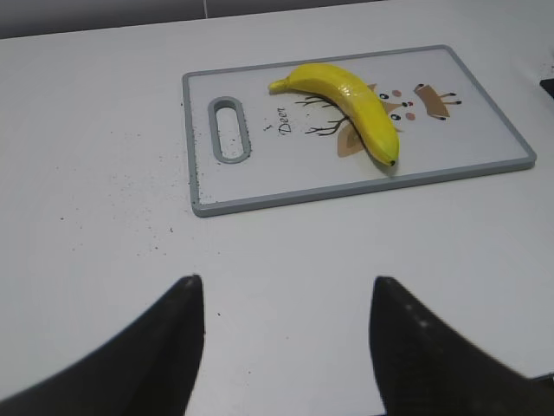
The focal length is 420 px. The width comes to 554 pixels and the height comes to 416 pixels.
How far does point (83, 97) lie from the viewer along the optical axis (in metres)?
0.534

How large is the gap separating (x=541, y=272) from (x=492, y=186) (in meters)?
0.096

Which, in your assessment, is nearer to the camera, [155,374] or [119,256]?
[155,374]

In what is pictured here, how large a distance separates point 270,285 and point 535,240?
0.789ft

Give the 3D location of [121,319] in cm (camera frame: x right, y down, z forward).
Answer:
(-12.9, 10.2, 35.1)

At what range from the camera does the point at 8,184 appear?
448 millimetres

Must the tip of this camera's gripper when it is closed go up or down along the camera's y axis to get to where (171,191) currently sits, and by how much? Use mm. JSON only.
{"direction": "up", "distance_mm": 37}

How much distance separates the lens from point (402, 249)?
383mm

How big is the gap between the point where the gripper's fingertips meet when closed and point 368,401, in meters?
0.227

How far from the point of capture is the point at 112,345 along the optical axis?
0.082 meters

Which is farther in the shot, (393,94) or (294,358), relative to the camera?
(393,94)

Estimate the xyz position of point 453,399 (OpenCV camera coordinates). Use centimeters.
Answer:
(2.7, 3.2, 6.8)

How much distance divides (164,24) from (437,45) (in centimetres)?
38.9

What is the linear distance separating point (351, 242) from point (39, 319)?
0.272m

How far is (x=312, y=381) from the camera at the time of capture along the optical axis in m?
0.315

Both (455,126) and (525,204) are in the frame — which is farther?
(455,126)

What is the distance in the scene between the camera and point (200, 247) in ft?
1.285

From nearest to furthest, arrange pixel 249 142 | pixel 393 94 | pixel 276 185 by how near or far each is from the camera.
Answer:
pixel 276 185, pixel 249 142, pixel 393 94

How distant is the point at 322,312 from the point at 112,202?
23.5 centimetres

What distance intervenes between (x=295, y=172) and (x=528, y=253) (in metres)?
0.224

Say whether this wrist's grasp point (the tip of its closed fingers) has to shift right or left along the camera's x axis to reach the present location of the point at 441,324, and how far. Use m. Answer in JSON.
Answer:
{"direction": "right", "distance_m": 0.033}

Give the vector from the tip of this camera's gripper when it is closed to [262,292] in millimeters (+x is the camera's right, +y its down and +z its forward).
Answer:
(-16, 50, 241)

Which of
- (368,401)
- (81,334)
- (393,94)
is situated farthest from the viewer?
(393,94)

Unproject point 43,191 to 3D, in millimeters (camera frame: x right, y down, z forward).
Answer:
(-242, -4, 440)

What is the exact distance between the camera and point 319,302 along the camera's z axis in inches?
13.94

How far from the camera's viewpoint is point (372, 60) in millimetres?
556

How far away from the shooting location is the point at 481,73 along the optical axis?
535 mm
